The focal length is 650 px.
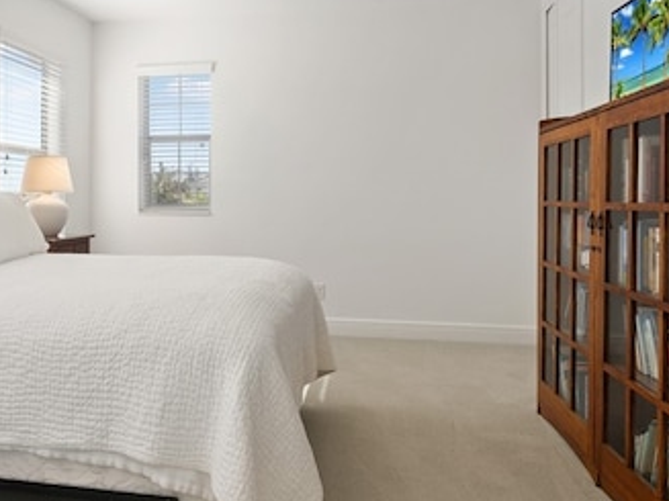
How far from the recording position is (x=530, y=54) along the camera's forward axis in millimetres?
4993

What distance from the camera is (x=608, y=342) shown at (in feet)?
8.12

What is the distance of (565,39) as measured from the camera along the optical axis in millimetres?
4470

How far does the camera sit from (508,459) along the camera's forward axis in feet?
9.00

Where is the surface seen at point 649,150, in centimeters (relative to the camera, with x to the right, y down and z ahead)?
(93, -30, 215)

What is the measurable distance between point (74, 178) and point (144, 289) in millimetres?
3294

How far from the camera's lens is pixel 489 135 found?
5.05 m

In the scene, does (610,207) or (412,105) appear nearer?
(610,207)

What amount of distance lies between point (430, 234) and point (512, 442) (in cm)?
238

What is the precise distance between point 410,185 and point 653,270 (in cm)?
307

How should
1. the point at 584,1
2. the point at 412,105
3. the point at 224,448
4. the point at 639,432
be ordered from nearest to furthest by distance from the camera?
the point at 224,448 → the point at 639,432 → the point at 584,1 → the point at 412,105

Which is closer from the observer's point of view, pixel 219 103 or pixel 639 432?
pixel 639 432

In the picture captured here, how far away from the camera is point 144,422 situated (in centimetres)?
170

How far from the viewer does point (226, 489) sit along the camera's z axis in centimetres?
163

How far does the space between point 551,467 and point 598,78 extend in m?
2.25

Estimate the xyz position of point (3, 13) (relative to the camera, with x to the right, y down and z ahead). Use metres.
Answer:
(-2.13, -1.53, 3.89)

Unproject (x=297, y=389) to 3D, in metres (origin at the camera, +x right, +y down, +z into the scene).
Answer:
(-0.14, 0.49, 2.30)

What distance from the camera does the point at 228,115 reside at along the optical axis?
519cm

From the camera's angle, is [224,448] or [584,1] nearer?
[224,448]

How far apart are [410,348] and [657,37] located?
262 centimetres

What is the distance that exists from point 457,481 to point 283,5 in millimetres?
3801

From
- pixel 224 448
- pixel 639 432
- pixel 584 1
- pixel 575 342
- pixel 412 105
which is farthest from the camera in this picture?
pixel 412 105

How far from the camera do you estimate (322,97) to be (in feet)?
16.8
